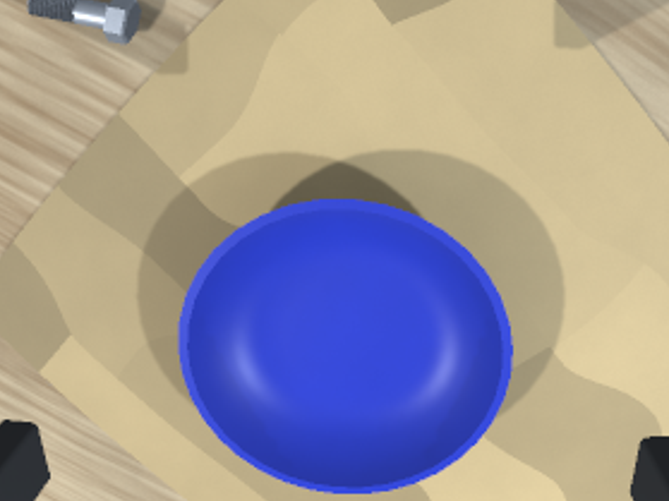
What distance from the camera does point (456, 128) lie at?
20.7 centimetres

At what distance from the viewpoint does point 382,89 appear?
0.206 m

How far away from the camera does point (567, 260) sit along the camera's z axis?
8.59 inches

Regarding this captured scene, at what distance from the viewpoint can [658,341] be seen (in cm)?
22.5

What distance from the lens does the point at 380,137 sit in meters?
0.211

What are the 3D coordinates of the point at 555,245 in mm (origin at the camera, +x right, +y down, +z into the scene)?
(68, -2, 217)

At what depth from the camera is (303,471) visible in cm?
23.3

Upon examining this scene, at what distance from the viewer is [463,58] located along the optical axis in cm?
20.0

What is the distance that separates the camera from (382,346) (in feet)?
0.754
